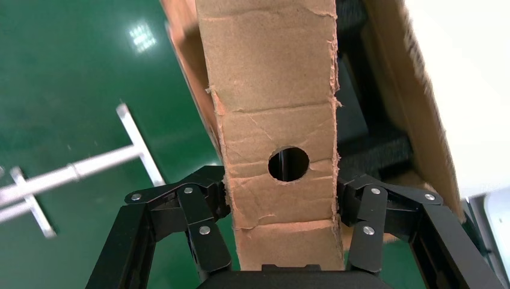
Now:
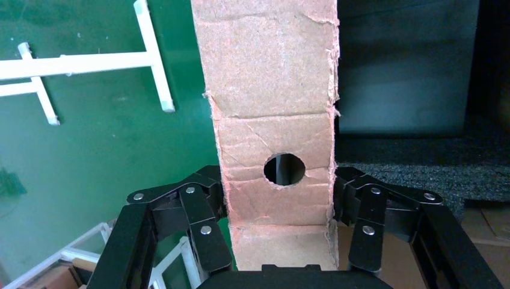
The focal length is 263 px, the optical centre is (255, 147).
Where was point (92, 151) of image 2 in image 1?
[92, 251]
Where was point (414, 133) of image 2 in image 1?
[343, 142]
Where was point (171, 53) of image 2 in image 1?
[154, 140]
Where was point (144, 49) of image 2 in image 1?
[131, 142]
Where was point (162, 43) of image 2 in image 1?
[145, 134]
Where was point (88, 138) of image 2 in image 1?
[87, 239]
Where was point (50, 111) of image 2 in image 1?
[45, 224]
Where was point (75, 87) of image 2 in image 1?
[69, 193]
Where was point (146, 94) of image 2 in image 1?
[138, 180]
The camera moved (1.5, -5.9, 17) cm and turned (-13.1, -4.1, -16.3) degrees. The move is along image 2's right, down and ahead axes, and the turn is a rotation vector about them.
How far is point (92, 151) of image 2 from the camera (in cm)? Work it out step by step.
Same point in image 1: (92, 251)
Lens distortion: small
Corrected for the turn = (92, 251) rotated by (13.1, 4.1, 16.3) degrees = (110, 142)
Disparity in x = 110 - 92 = 18 px
Pixels from centre = 110 - 255 = -145 px
Depth = (focal length · move right - pixels from centre · move ahead) / disparity = (263 · 1.5 - (-145) · 17) / 18 = (394.5 - (-2465)) / 18 = 2859.5 / 18 = 158.9 cm
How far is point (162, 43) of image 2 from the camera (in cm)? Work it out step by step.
Same point in image 1: (145, 134)
Lens distortion: small
Corrected for the turn = (145, 134) rotated by (13.1, 4.1, 16.3) degrees = (178, 45)
Disparity in x = 178 - 162 = 16 px
Pixels from centre = 178 - 255 = -77 px
Depth = (focal length · move right - pixels from centre · move ahead) / disparity = (263 · 1.5 - (-77) · 17) / 16 = (394.5 - (-1309)) / 16 = 1703.5 / 16 = 106.5 cm
